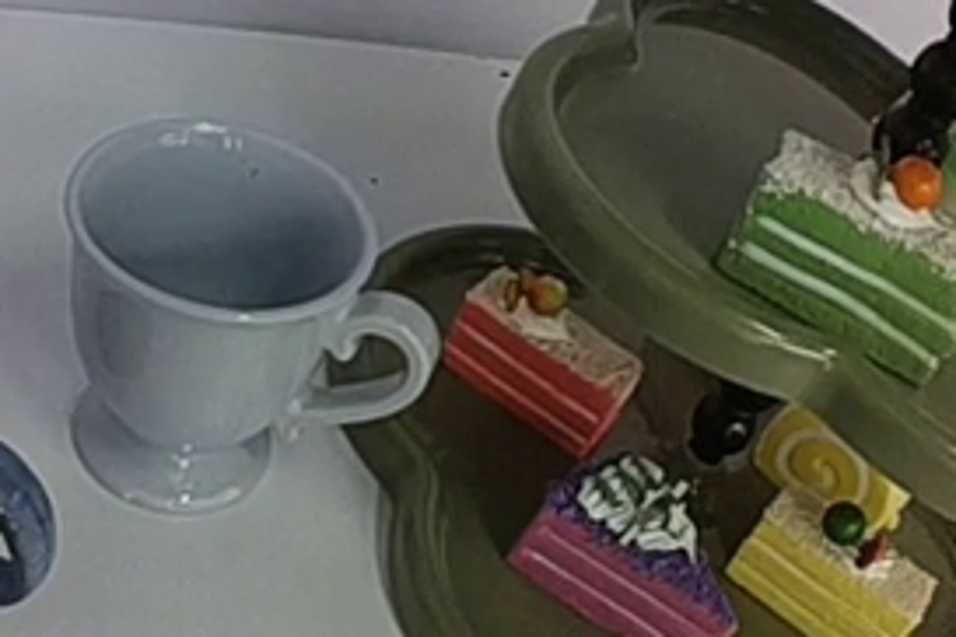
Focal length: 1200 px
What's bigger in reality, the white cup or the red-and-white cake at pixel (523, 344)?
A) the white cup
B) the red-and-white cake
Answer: A)
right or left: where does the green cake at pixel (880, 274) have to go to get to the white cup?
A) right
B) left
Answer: B)
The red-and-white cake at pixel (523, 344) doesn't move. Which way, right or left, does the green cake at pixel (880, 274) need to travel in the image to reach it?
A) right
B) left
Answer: B)
